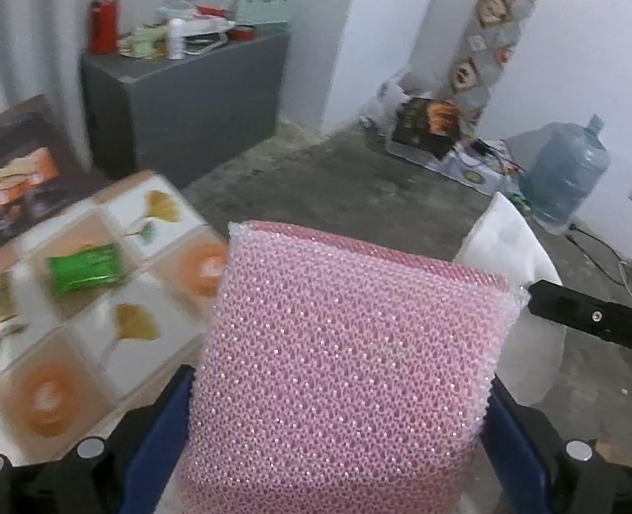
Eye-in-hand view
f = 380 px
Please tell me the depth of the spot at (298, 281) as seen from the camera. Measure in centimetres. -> Around 9.7 cm.
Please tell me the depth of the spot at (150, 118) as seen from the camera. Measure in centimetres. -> Around 80.9 cm.
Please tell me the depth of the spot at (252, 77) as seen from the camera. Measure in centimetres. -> Around 100.5 cm.
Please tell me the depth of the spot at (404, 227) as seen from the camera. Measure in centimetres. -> Around 112.7 cm.
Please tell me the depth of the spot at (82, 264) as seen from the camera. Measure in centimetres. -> Around 30.8 cm.
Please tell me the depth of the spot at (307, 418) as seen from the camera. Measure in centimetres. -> Around 8.9 cm.
